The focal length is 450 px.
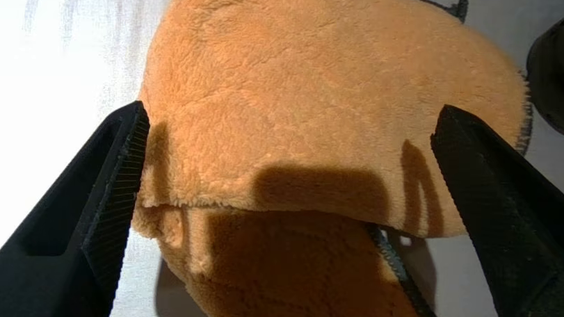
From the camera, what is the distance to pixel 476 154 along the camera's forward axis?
4.01 inches

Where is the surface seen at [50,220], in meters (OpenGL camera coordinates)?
(-0.042, -0.011, -0.080)

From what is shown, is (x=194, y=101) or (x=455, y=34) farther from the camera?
(x=455, y=34)

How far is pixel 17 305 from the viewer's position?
6.4 centimetres

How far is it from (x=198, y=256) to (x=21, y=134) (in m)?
0.091

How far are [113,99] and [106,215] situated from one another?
11.8 centimetres

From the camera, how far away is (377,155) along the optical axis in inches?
6.28

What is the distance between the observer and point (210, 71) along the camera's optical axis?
148 millimetres

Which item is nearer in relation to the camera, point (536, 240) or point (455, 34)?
point (536, 240)

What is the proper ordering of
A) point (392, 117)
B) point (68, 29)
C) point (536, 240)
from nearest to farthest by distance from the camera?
point (536, 240)
point (392, 117)
point (68, 29)

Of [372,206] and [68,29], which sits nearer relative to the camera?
[372,206]

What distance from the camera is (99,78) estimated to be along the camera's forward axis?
0.620 feet

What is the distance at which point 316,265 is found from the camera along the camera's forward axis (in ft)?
0.571

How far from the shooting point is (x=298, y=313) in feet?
0.560

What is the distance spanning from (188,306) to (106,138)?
0.369 feet

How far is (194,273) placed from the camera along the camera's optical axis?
168 mm

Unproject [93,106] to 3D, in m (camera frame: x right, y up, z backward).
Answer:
(-0.081, 0.022, -0.188)

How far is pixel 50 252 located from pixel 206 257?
9.3 cm

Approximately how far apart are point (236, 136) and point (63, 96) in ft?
0.297

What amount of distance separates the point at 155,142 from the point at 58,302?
0.083m

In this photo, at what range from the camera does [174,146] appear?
14.0cm

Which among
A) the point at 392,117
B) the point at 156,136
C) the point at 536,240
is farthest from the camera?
the point at 392,117

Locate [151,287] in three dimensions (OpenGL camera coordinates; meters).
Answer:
(-0.055, -0.054, -0.188)
